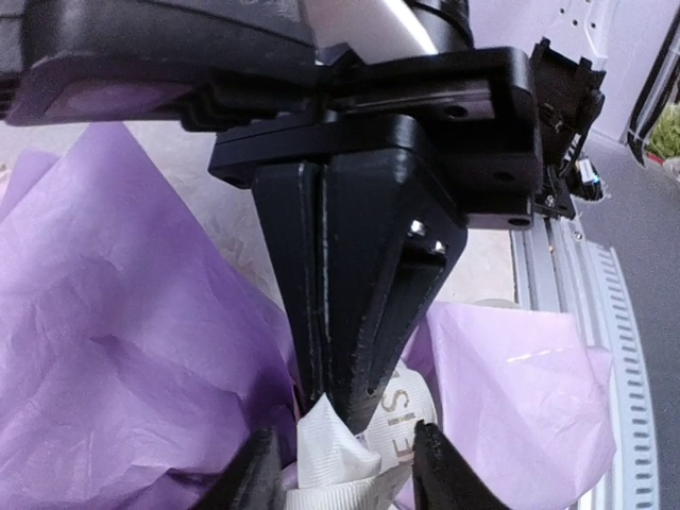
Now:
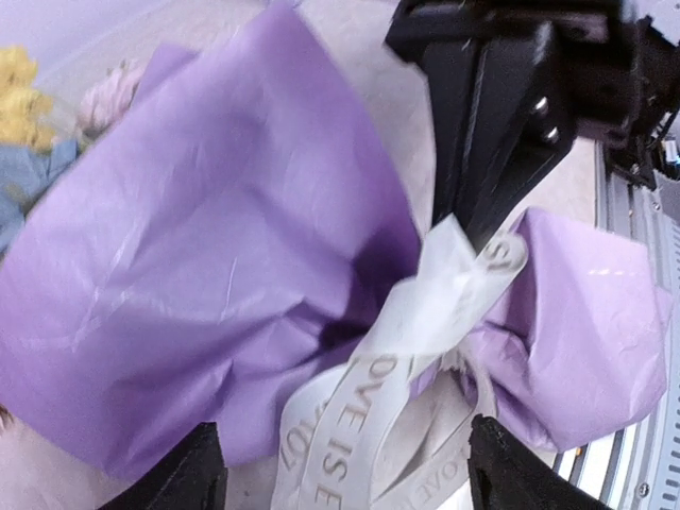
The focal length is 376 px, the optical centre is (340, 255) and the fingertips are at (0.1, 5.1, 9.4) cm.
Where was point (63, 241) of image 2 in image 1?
out of view
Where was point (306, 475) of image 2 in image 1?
out of view
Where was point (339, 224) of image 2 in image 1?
[213, 359]
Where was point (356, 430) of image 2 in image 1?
out of view
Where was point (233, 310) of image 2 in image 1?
[96, 492]
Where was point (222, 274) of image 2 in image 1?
[82, 450]
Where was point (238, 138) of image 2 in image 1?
[80, 285]
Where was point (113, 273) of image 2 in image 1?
out of view
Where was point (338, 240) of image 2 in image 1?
[215, 376]
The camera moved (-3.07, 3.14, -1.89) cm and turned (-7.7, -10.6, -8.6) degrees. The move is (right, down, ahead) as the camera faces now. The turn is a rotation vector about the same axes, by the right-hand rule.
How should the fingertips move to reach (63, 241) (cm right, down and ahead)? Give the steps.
Match in image 1: out of view, so can't triangulate
Depth ≈ 10.1 cm
Right of the camera ≈ -9.2 cm
Down from the camera ≈ -0.5 cm
From the fingertips = (right, down, depth) − fingertips = (-9.2, -0.5, 10.1) − (0.1, 5.1, 9.4) = (-9.3, -5.6, 0.7) cm
Between the fingers? no
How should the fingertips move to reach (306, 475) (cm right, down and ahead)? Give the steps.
Match in image 1: out of view, so can't triangulate
Depth ≈ 10.1 cm
Right of the camera ≈ -1.0 cm
Down from the camera ≈ 6.7 cm
From the fingertips = (right, down, depth) − fingertips = (-1.0, 6.7, 10.1) − (0.1, 5.1, 9.4) = (-1.1, 1.6, 0.7) cm
Between the fingers? maybe
